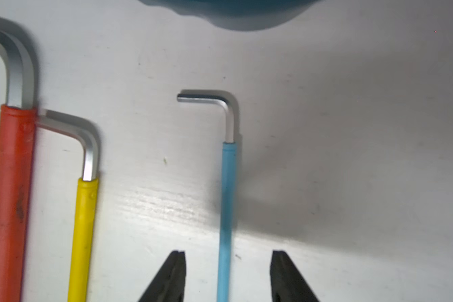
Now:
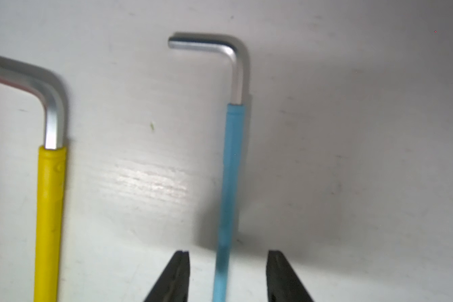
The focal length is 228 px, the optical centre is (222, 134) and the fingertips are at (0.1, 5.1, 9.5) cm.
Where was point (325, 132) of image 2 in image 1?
[303, 162]
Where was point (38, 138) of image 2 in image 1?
[78, 172]
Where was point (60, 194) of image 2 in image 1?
[92, 217]
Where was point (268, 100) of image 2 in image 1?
[255, 138]
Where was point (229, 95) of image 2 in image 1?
[224, 136]
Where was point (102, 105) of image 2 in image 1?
[126, 145]
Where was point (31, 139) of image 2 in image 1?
[72, 173]
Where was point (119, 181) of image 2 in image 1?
[138, 205]
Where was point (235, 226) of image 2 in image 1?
[233, 243]
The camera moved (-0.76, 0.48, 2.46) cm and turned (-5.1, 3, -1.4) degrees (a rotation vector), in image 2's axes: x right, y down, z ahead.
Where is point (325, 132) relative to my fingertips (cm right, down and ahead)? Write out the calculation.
Same point in image 1: (303, 162)
Lens distortion: small
With the camera's turn undone = (303, 162) rotated by (5.1, -3, 1.4) degrees = (289, 143)
Shift in x = 289 - 325 = -36 px
Pixels from centre = 289 - 222 = 67 px
Depth = (focal length × move right - pixels from centre × move ahead) / shift = (228 × (-0.76) - 67 × 2.46) / (-36) = (-173.28 - 164.82) / (-36) = -338.1 / (-36) = 9.4 cm
Right of the camera = (x - centre x) × depth / focal length = (325 - 222) × 9.4 / 228 = 4.2 cm
Down from the camera = (y - centre y) × depth / focal length = (132 - 134) × 9.4 / 228 = -0.1 cm
Offset = (right, down, depth) - fingertips = (4.2, -0.1, 9.4) - (0.1, 5.1, 9.5) = (4.1, -5.2, -0.1) cm
Would closing now pinch that exact spot? no
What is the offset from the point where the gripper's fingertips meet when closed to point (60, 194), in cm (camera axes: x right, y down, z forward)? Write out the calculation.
Same point in image 1: (92, 217)
Lens distortion: small
With the camera's turn undone = (92, 217) rotated by (5.1, -3, 1.4) degrees = (78, 194)
Shift in x = 78 - 60 = 18 px
Pixels from centre = 78 - 222 = -144 px
Depth = (focal length × move right - pixels from centre × move ahead) / shift = (228 × (-0.76) - (-144) × 2.46) / 18 = (-173.28 - (-354.24)) / 18 = 180.96 / 18 = 10.1 cm
Right of the camera ≈ -7.2 cm
Down from the camera ≈ 2.5 cm
Offset = (right, down, depth) - fingertips = (-7.2, 2.5, 10.1) - (0.1, 5.1, 9.5) = (-7.3, -2.6, 0.6) cm
Would closing now pinch that exact spot? no
